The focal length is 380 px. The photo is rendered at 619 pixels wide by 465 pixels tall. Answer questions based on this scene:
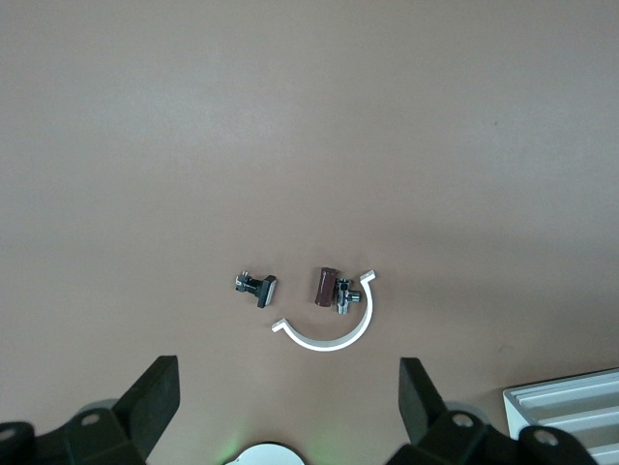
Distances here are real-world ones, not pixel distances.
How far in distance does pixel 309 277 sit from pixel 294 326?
0.094 m

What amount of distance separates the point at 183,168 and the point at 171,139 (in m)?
0.048

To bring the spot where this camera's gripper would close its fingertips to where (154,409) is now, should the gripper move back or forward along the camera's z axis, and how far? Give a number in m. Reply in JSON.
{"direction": "back", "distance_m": 0.034}

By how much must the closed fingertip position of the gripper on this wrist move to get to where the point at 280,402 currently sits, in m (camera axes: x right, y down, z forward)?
(-0.048, 0.242, 0.522)

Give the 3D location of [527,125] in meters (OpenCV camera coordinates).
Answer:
(0.337, -0.174, 0.583)

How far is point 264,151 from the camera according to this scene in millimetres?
603

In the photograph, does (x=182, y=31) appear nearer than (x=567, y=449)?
No

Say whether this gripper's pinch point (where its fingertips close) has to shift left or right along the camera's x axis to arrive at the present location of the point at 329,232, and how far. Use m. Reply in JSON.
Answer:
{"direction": "right", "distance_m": 0.038}

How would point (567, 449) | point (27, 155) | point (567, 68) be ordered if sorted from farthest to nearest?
point (27, 155) → point (567, 68) → point (567, 449)

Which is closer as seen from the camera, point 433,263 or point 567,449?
point 567,449

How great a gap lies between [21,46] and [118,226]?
310mm

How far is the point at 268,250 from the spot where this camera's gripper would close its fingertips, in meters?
0.475

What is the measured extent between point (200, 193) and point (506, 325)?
569mm

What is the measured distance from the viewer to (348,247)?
2.061 feet

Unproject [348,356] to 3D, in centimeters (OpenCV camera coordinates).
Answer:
(6.4, 21.3, 66.5)

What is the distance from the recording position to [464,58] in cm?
56.7

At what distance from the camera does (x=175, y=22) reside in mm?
569

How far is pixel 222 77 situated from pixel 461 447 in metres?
0.601

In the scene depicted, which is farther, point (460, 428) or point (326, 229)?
point (326, 229)

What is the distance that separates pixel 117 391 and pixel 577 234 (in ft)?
2.810

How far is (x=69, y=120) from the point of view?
60.1 cm

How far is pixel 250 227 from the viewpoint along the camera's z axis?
2.056 ft

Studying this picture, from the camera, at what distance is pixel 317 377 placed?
0.675 metres

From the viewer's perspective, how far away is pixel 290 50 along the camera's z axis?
1.879ft

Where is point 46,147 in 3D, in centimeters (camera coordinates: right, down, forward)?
(-43.7, -14.6, 61.1)

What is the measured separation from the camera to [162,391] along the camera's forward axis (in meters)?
0.137

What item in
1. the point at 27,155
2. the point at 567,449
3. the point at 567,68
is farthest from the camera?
the point at 27,155
